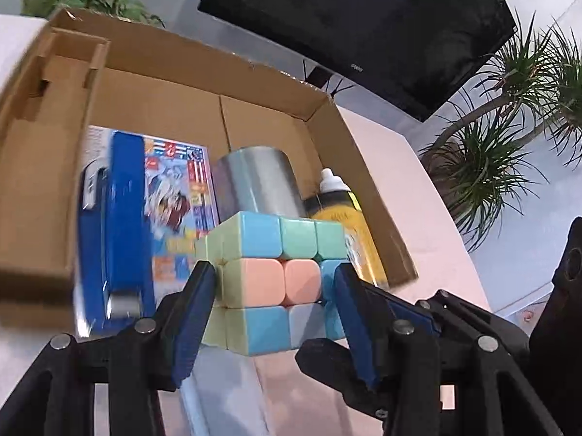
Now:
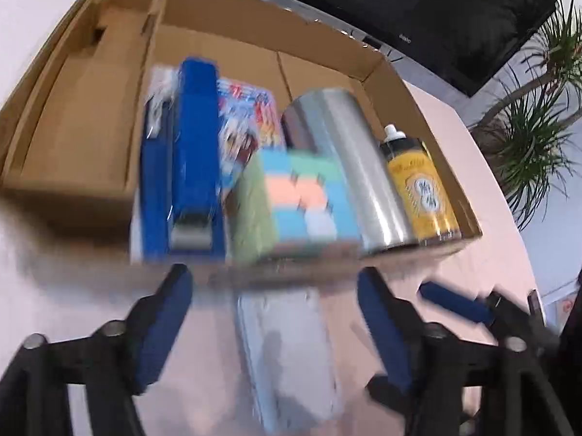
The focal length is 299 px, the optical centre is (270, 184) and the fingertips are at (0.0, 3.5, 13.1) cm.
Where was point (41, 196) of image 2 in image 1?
out of view
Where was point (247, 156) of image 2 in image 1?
[178, 219]
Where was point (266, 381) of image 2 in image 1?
[203, 425]
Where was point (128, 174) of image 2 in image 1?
[67, 248]
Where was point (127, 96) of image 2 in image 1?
[65, 163]
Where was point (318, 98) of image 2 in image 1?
[246, 156]
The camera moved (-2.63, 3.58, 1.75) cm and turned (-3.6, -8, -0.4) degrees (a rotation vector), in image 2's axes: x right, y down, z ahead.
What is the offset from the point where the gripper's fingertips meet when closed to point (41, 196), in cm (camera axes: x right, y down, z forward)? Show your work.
Match in image 1: out of view, so can't triangulate
Estimated depth: about 12.2 cm
Right of the camera: about -11.9 cm
Down from the camera: about 0.6 cm
From the fingertips = (right, down, depth) - fingertips = (-11.9, 0.6, 12.2) - (0.0, 3.5, 13.1) = (-11.9, -2.9, -0.9) cm
If I closed now, would that point be between the fingertips? no
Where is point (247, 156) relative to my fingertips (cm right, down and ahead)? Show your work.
Match in image 1: (178, 219)
Lens distortion: small
Without the rotation = (178, 219) rotated by (3.6, 8, 0.4) degrees = (222, 199)
Shift in y = 199 - 156 = 43 px
Pixels from centre = 199 - 184 = 15 px
Depth = (focal length * move down - pixels from centre * move ahead) / shift = (299 * 3.58 - 15 * 1.75) / 43 = (1070.42 - 26.25) / 43 = 1044.17 / 43 = 24.3 cm
Right of the camera = (x - centre x) * depth / focal length = (247 - 270) * 24.3 / 299 = -1.9 cm
Down from the camera = (y - centre y) * depth / focal length = (156 - 184) * 24.3 / 299 = -2.3 cm
From the fingertips = (right, down, depth) - fingertips = (-1.9, -2.3, 24.3) - (0.0, 3.5, 13.1) = (-1.9, -5.8, 11.2) cm
If I closed now, would that point be between the fingertips? no
